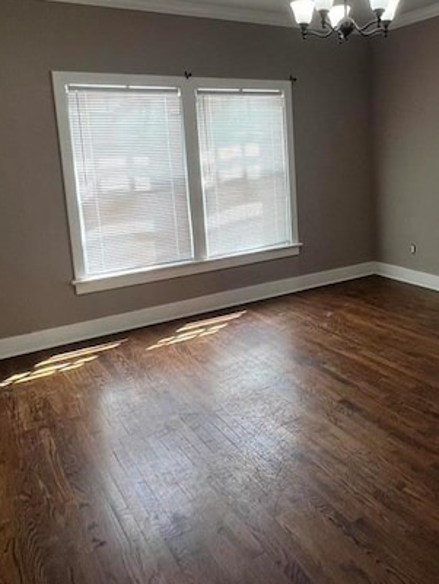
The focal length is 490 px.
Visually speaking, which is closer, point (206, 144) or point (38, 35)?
point (38, 35)

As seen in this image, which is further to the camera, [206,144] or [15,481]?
[206,144]

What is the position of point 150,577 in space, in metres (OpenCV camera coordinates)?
(-0.21, 0.96, 1.89)

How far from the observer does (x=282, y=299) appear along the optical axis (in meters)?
4.88

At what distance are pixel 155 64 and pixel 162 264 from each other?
66.5 inches

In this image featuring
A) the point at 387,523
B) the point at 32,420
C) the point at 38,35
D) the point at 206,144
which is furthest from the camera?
the point at 206,144

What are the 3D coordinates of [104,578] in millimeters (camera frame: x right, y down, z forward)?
(-372, 969, 1919)

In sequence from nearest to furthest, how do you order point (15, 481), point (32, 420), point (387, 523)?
point (387, 523), point (15, 481), point (32, 420)

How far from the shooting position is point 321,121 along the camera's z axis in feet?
15.7

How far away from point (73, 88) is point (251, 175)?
1.70 meters

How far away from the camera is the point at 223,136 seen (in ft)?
14.4

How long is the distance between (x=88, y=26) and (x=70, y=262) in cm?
184

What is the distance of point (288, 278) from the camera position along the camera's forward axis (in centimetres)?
503

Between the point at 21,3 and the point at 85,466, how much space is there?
3.17 metres

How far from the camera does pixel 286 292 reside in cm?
503

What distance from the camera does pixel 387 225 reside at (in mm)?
5186

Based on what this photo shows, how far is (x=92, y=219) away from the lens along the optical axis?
4.08 meters

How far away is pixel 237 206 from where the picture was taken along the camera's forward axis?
4.60m

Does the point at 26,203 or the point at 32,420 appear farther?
the point at 26,203

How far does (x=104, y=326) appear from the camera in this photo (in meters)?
4.33

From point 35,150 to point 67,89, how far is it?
52cm

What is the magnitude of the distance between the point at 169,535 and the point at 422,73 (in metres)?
4.36

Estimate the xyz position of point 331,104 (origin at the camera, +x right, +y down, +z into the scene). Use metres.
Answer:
(1.19, -1.99, 4.79)
